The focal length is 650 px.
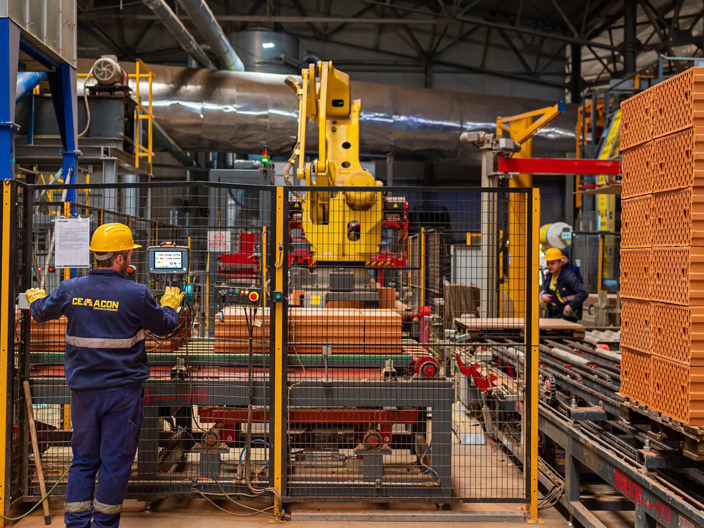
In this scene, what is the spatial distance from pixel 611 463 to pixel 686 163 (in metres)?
1.80

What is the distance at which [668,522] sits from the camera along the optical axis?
131 inches

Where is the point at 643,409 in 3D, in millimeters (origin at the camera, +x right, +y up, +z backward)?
(1689, -841, -3810)

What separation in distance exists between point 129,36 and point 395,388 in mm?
18280

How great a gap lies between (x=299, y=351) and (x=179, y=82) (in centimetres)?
968

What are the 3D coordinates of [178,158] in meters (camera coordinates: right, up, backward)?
(-4.19, 2.55, -15.65)

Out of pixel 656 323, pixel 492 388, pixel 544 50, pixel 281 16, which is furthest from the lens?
pixel 544 50

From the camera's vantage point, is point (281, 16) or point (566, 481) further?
point (281, 16)

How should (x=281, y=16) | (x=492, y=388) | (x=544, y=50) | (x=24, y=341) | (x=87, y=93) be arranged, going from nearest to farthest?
1. (x=24, y=341)
2. (x=492, y=388)
3. (x=87, y=93)
4. (x=281, y=16)
5. (x=544, y=50)

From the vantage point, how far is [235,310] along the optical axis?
16.0 feet

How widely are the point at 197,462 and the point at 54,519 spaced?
1.02 m

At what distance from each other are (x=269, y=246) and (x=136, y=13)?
16111mm

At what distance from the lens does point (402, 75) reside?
21.0 m

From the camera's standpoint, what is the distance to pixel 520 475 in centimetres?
487

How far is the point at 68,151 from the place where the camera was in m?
7.26

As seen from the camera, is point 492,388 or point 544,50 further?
point 544,50

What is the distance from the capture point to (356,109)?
6.83 meters

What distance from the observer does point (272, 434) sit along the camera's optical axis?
4526 mm

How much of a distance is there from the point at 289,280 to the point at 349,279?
79cm

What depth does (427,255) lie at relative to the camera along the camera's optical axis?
9115mm

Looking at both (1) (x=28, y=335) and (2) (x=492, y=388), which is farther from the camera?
(2) (x=492, y=388)

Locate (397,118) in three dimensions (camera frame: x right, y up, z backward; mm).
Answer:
(989, 3148, -14115)

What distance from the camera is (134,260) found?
22.2ft
